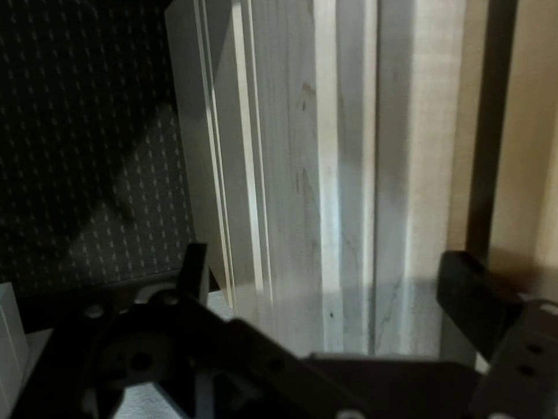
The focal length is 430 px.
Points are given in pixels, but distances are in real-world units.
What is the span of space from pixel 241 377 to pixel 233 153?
12.24 inches

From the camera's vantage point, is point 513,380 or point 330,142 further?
point 330,142

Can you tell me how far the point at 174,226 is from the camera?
82.2 cm

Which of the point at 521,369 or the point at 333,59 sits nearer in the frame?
the point at 521,369

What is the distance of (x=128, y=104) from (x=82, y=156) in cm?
12.3

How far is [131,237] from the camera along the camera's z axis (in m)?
0.800

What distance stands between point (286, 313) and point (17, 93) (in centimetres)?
62.2

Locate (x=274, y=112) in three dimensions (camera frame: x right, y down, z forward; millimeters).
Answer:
(-3, -59, 261)

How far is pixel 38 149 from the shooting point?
70.3 cm

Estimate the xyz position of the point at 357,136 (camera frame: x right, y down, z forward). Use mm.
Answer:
(31, -30, 175)

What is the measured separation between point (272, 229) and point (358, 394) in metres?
0.222

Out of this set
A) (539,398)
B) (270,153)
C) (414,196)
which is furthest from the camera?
(270,153)

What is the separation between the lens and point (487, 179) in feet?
0.511

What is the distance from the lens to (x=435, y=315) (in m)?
0.170

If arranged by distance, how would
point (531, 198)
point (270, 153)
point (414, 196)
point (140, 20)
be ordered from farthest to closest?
point (140, 20) > point (270, 153) > point (414, 196) > point (531, 198)

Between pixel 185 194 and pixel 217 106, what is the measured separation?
425 mm

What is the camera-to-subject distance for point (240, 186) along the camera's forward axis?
37.4 cm

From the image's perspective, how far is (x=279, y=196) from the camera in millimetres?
280

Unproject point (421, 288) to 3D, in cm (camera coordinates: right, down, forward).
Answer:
(5.3, 3.0, 16.4)

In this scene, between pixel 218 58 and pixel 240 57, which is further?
pixel 218 58

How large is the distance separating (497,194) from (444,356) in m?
0.072

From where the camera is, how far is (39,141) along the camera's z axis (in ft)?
2.294

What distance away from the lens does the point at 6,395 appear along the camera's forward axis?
518mm
